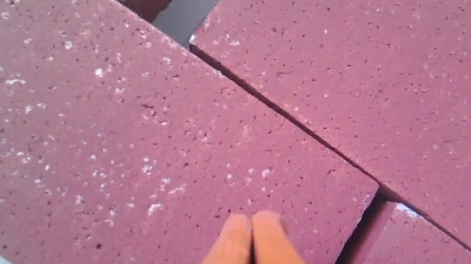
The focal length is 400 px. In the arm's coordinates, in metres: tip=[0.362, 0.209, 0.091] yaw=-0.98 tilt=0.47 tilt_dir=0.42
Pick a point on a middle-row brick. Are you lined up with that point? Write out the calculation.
Middle-row brick: pixel (161, 164)
Where the gripper would land: (240, 222)
Offset right in the picture ≈ -0.036 m
Offset up in the picture ≈ 0.025 m
Picture right, in the arm's axes = (cos(yaw), sin(yaw)) = (cos(-0.98), sin(-0.98)) = (0.557, -0.830)
Picture up, in the arm's axes = (-sin(yaw), cos(yaw)) = (0.830, 0.557)
Move = offset right × picture right + offset up × picture up = -0.036 × (0.557, -0.830) + 0.025 × (0.830, 0.557) = (0.001, 0.044) m
Target = tip + move = (0.362, 0.209) + (0.001, 0.044) = (0.363, 0.253) m
Length of the move = √(0.001² + 0.044²) = 0.044 m
Lined up (within 0.02 m)? 0.044 ≥ 0.02, so no
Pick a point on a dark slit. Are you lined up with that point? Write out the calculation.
Dark slit: pixel (362, 239)
Where the gripper would land: (240, 222)
Offset right in the picture ≈ 0.058 m
Offset up in the picture ≈ -0.007 m
Picture right, in the arm's axes = (cos(yaw), sin(yaw)) = (cos(-0.98), sin(-0.98)) = (0.557, -0.830)
Picture up, in the arm's axes = (-sin(yaw), cos(yaw)) = (0.830, 0.557)
Move = offset right × picture right + offset up × picture up = 0.058 × (0.557, -0.830) + (-0.007) × (0.830, 0.557) = (0.026, -0.052) m
Target = tip + move = (0.362, 0.209) + (0.026, -0.052) = (0.388, 0.157) m
Length of the move = √(0.026² + (-0.052)²) = 0.058 m
Lined up (within 0.02 m)? 0.058 ≥ 0.02, so no
